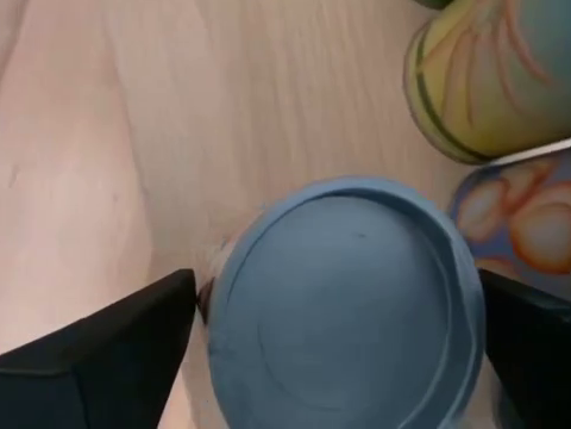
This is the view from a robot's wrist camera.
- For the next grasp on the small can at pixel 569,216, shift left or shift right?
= right
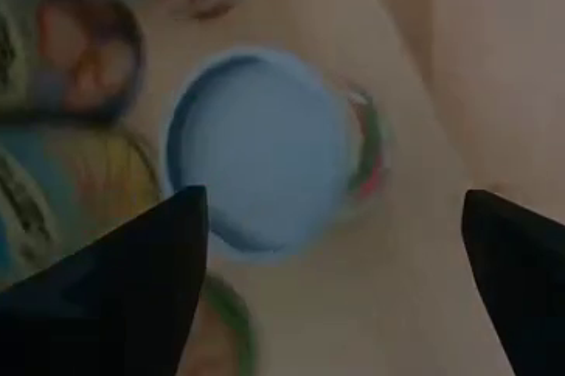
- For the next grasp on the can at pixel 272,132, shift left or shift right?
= left
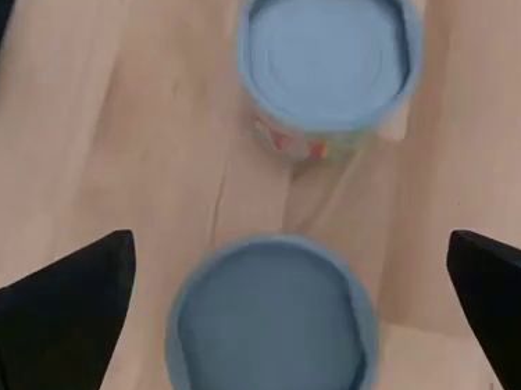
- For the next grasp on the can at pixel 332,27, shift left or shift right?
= right
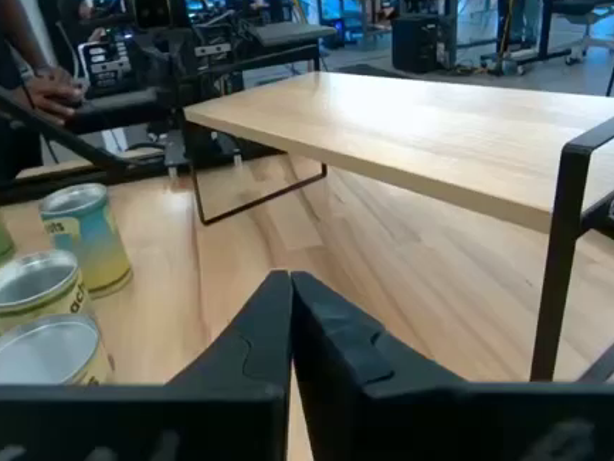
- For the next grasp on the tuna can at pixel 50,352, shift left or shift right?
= left
